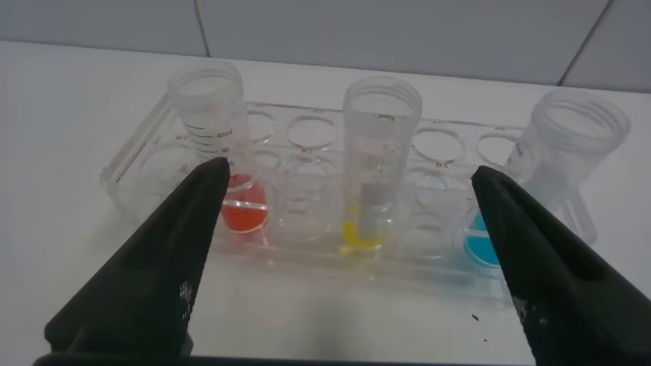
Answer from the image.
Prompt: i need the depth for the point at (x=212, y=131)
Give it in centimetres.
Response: Approximately 13.9 centimetres

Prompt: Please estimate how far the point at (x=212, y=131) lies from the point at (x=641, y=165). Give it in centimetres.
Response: Approximately 34.4 centimetres

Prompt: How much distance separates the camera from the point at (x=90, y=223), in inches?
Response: Approximately 9.8 inches

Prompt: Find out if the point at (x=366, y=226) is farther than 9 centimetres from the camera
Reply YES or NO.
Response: YES

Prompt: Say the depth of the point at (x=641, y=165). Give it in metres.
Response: Approximately 0.276 metres

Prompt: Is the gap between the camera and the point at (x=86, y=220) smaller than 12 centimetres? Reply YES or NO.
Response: NO

